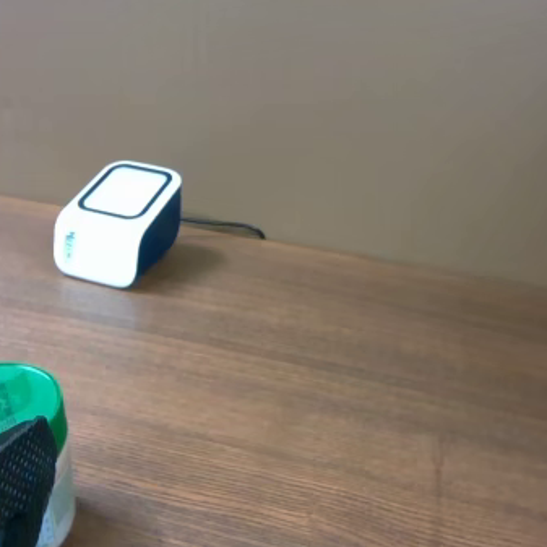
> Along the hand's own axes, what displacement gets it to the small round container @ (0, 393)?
left by 14.1 cm; down by 8.6 cm; forward by 11.8 cm
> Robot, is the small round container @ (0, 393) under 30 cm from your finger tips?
yes
